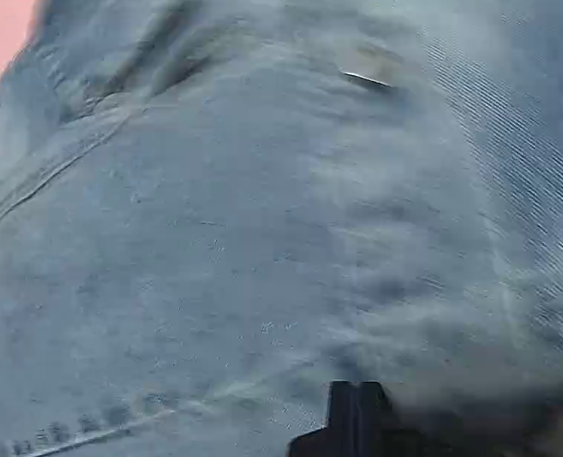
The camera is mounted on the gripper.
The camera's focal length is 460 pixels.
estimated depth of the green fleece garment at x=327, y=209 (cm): no green fleece garment in view
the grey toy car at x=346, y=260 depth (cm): not in view
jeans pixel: x=333, y=185
